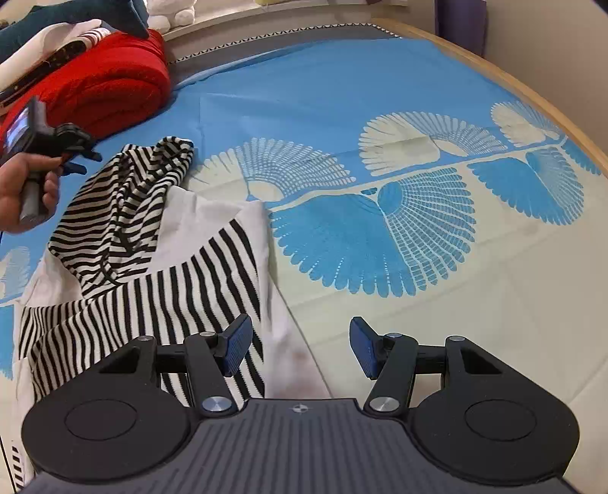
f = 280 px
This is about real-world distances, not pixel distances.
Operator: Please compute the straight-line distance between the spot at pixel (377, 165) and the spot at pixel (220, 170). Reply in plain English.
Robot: approx 9 inches
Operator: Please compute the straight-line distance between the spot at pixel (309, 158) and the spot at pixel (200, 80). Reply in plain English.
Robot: approx 21 inches
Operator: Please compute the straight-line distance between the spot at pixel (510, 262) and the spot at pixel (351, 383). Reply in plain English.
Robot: approx 9 inches
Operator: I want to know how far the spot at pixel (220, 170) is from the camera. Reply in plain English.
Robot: Maybe 16 inches.
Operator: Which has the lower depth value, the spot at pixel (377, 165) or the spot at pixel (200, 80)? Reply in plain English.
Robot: That would be the spot at pixel (377, 165).
